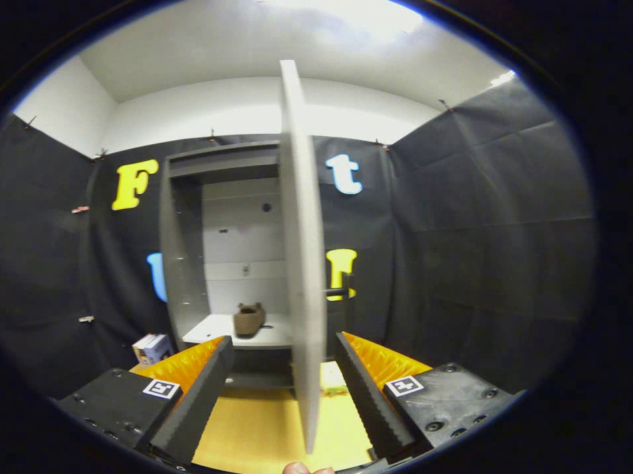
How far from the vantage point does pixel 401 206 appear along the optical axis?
116.9 cm

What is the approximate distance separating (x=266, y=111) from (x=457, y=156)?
1090 mm

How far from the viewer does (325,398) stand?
1.623ft

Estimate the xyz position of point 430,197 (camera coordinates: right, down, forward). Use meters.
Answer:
(0.589, -0.234, 0.980)

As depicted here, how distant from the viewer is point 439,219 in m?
0.93

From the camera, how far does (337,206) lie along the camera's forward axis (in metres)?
1.12

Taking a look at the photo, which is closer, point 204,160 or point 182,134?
point 204,160

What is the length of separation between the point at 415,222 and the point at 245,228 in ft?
2.84

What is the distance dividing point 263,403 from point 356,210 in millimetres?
1095

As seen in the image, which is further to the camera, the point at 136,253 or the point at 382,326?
the point at 382,326

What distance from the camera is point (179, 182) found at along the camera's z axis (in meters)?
0.58

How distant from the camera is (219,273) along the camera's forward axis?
76.1 centimetres

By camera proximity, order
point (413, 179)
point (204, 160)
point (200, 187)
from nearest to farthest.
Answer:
point (204, 160) → point (200, 187) → point (413, 179)

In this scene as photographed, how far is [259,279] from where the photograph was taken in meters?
0.78

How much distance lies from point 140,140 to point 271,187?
1041 millimetres

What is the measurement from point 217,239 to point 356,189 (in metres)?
0.77

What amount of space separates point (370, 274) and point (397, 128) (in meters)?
1.16

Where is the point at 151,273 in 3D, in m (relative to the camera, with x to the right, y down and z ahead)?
(-0.795, 0.201, 0.819)

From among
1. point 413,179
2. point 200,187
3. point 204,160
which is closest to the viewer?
point 204,160

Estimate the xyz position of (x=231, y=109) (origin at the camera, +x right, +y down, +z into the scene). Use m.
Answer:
(-0.483, -0.922, 1.043)

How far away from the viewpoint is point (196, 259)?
68.6 cm

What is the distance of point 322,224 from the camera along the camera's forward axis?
3.596 feet

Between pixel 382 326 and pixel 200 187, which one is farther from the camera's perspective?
pixel 382 326
